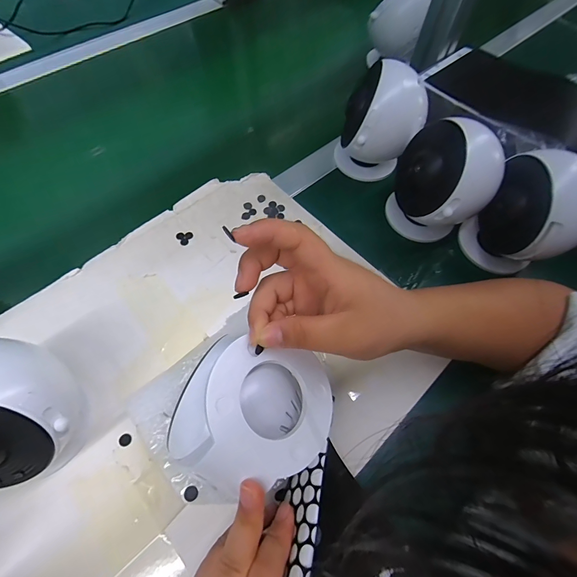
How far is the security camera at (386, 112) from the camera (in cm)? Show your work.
Endpoints: (415, 70), (343, 173)
True span ≈ 15.2 cm
Span in the image = √((415 - 343)² + (173 - 70)²) = 126 px
Focal length ≈ 330 px
Distance = focal length · true span / span in the image = 330 · 15.2 / 126 = 39.8 cm
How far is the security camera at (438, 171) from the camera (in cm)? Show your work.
Endpoints: (440, 119), (440, 239)
True span ≈ 13.1 cm
Span in the image = 239 - 119 = 120 px
Distance = focal length · true span / span in the image = 330 · 13.1 / 120 = 36.0 cm
